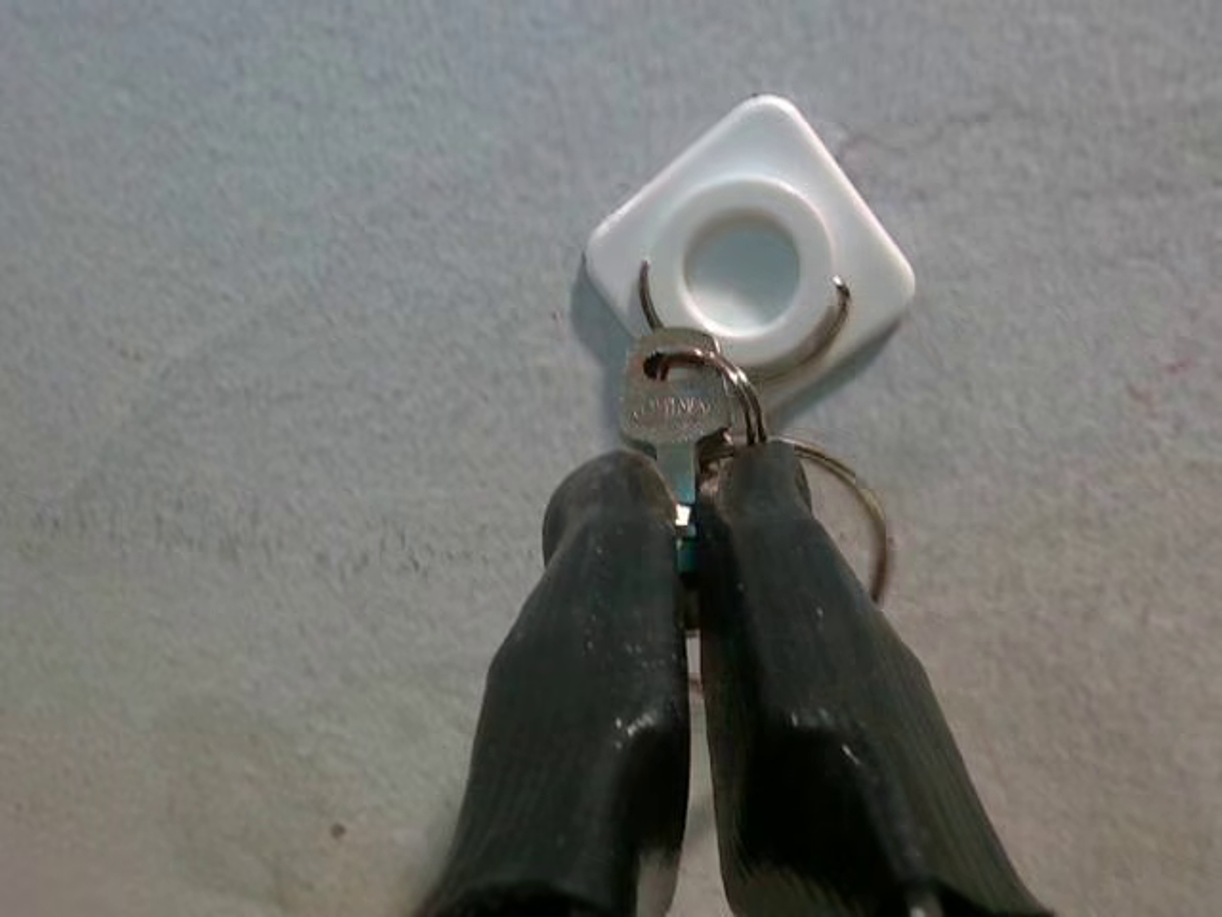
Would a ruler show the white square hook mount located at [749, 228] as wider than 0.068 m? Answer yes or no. no
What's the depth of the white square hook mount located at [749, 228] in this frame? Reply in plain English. Approximately 0.118 m.
